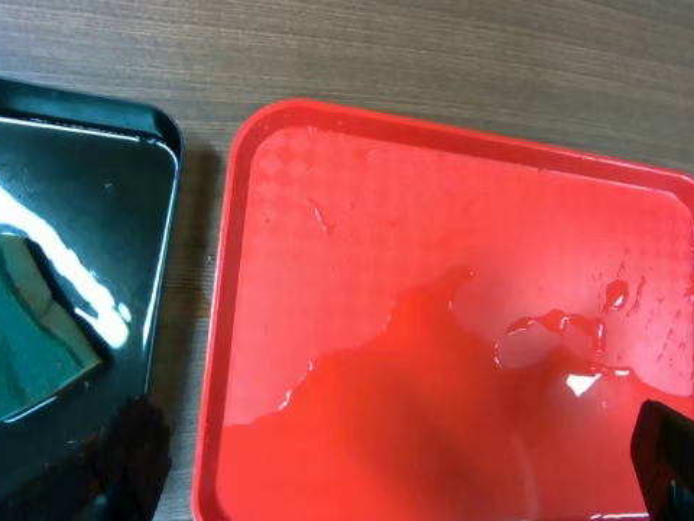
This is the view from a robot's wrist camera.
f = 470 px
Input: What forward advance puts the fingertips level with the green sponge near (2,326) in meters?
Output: 0.134 m
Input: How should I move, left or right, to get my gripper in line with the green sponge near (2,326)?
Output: left
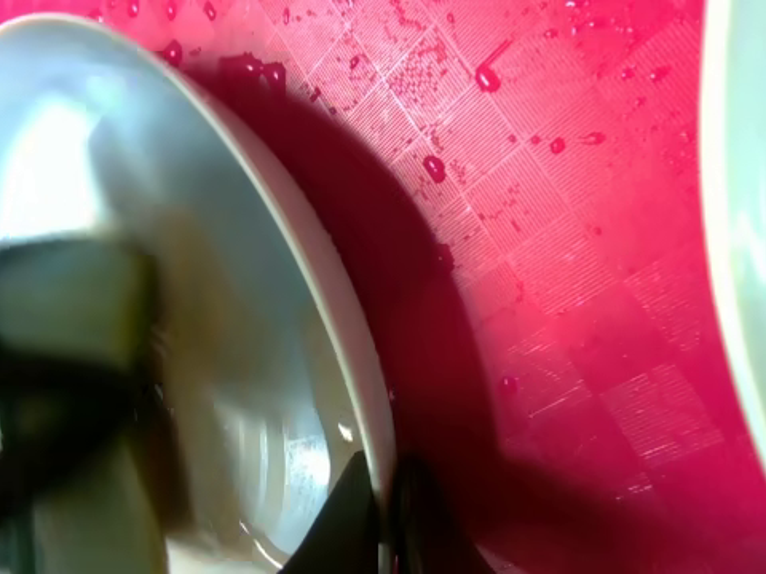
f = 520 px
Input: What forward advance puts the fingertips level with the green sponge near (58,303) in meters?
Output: 0.025 m
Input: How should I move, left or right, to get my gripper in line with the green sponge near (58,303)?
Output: left
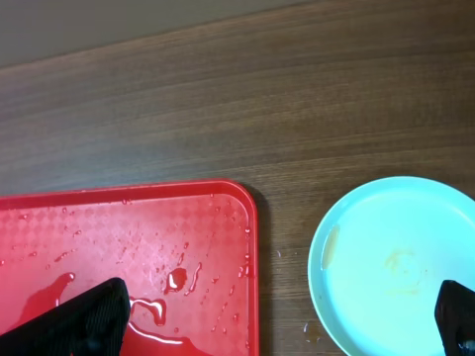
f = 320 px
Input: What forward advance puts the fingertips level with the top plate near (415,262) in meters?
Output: 0.182 m
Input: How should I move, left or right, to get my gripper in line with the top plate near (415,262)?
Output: right
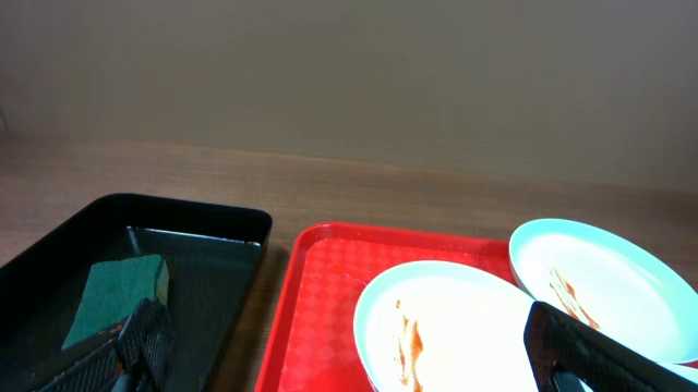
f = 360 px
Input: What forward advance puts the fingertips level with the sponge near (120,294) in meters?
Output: 0.138 m
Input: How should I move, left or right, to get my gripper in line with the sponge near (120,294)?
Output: left
